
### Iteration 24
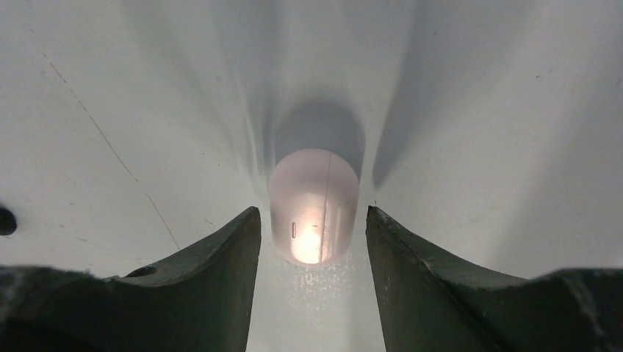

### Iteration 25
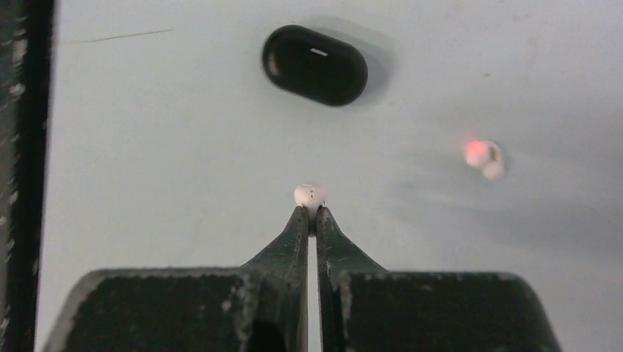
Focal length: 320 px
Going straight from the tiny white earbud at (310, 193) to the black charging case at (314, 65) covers 3.3 inches.
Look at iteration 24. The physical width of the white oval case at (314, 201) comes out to 1.3 inches.
